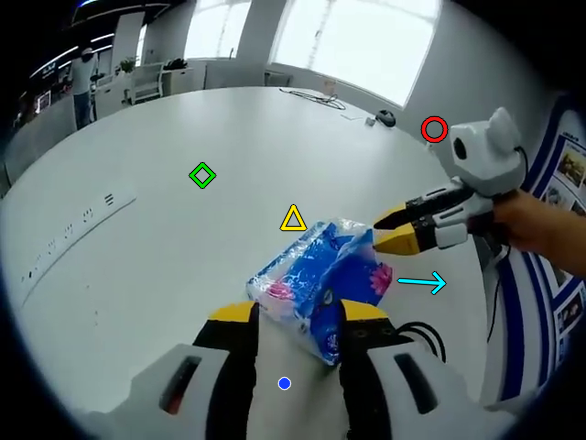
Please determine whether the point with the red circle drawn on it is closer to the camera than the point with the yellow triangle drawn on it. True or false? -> False
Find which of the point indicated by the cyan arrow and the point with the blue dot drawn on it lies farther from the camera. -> point indicated by the cyan arrow
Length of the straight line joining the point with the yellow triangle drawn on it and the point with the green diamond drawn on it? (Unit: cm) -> 14.8
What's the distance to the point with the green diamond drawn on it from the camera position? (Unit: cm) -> 24.9
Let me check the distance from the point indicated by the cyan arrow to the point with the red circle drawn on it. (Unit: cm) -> 189.0
